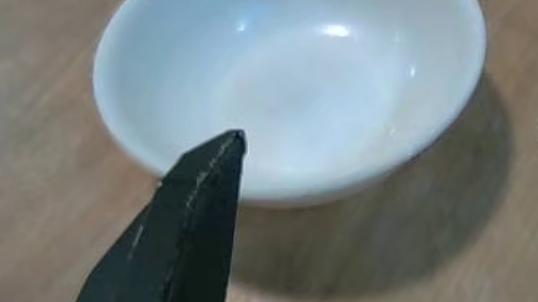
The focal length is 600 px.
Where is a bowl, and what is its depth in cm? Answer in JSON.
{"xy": [328, 38], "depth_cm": 28.6}
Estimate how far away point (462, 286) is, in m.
0.201
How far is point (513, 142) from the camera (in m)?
0.242
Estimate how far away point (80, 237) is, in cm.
22.6
